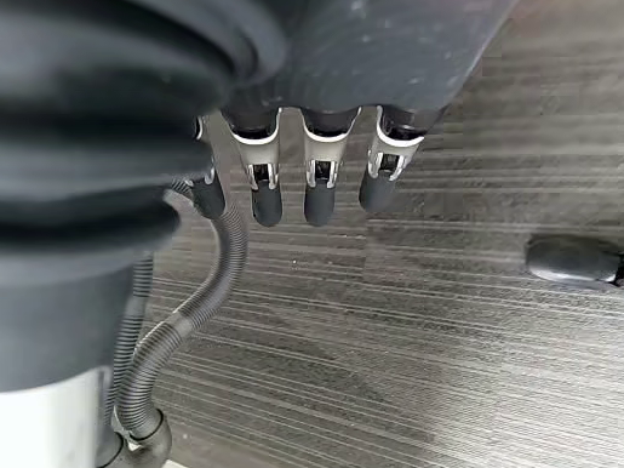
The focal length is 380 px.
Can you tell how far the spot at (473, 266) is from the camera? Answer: 601 millimeters.
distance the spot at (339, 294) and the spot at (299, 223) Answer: 149 millimeters.
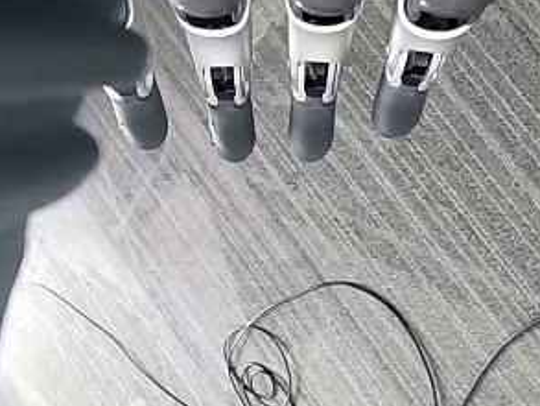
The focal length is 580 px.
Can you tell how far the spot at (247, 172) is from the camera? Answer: 1002 millimeters.
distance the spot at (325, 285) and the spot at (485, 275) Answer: 274 millimeters.
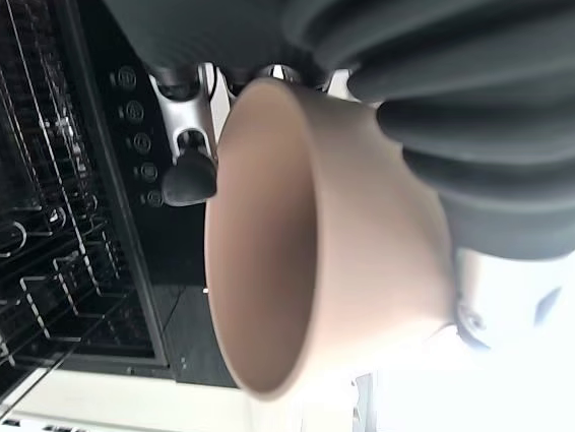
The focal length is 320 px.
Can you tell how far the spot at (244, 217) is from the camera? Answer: 159 millimeters.
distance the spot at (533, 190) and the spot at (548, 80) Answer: 19 millimeters.
